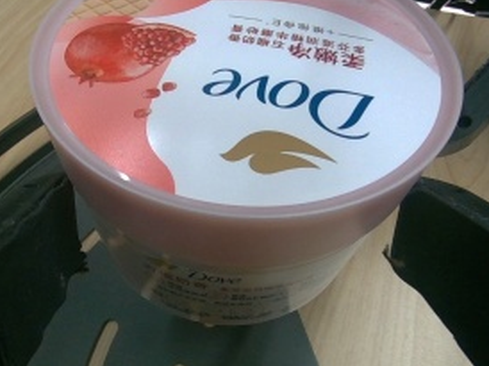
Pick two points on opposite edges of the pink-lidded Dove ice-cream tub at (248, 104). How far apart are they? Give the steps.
Actual size ≈ 6.8 cm
Edge pixels: (54, 145), (443, 145)
Apparent size = 443 - 54 = 389 px
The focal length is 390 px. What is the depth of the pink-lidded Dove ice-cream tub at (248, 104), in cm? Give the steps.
Depth = focal length × actual size / apparent size = 390 × 6.8 / 389 = 6.8 cm
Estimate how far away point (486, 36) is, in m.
0.283
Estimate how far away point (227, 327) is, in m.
0.189
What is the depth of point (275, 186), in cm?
6.0
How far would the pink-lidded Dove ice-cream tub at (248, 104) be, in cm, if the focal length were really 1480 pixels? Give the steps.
Depth = focal length × actual size / apparent size = 1480 × 6.8 / 389 = 25.9 cm
